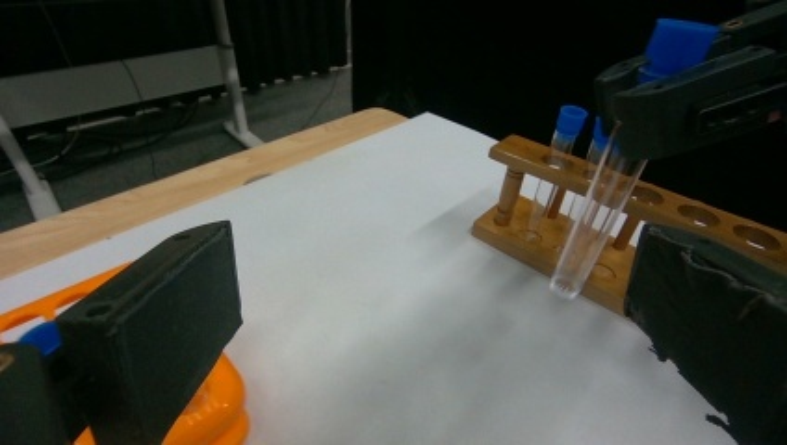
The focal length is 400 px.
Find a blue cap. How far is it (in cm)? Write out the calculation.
Position in the image: (682, 39)
Opposite edges: (649, 46), (701, 60)
Apparent size = √((701 − 649)² + (60 − 46)²) = 54 px
Actual size ≈ 1.5 cm
Depth = focal length × actual size / apparent size = 400 × 1.5 / 54 = 11.1 cm
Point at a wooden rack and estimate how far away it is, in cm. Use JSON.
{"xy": [657, 206], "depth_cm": 24.9}
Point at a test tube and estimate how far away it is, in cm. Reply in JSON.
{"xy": [548, 199], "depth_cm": 31.3}
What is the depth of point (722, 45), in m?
0.137
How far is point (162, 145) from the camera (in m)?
1.713
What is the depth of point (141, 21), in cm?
165.0
